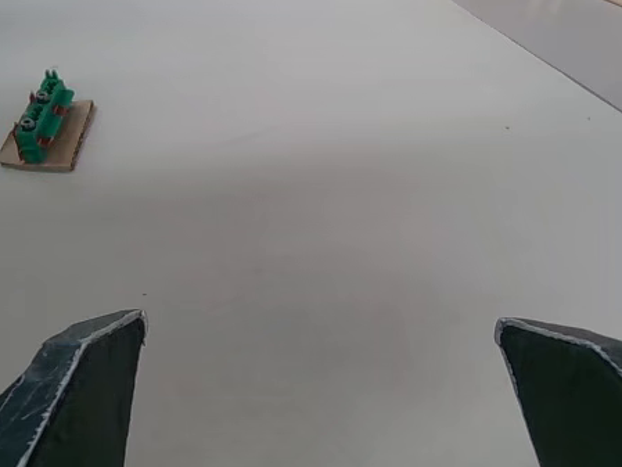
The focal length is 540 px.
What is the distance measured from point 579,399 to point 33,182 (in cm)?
20.7

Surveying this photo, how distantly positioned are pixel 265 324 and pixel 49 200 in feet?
0.340

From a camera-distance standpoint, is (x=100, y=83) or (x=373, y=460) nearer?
(x=373, y=460)

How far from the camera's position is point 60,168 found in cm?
21.9

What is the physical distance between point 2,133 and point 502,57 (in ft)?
0.919

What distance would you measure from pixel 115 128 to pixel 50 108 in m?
0.028

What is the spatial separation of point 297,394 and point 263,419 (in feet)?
0.042

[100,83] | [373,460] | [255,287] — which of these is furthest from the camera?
[100,83]

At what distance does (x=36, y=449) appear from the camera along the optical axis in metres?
0.058

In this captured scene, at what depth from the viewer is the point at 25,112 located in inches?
8.77

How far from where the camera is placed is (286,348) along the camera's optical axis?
0.165m

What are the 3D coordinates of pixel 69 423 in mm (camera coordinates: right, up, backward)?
(-30, -24, -65)

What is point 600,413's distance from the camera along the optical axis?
0.074 m

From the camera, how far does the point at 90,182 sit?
0.218 metres

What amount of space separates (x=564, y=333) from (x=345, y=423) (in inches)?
2.95

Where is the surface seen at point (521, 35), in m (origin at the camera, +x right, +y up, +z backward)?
(0.139, 0.130, -0.370)

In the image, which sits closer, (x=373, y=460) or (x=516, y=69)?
(x=373, y=460)

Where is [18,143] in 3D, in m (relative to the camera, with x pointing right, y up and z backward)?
(-0.117, 0.036, -0.215)

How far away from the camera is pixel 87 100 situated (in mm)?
254

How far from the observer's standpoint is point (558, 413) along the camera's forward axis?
8.5 centimetres

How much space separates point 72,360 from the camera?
7.0 cm

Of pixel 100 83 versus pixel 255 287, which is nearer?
pixel 255 287

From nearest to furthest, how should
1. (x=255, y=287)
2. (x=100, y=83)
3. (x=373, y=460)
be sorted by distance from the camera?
1. (x=373, y=460)
2. (x=255, y=287)
3. (x=100, y=83)
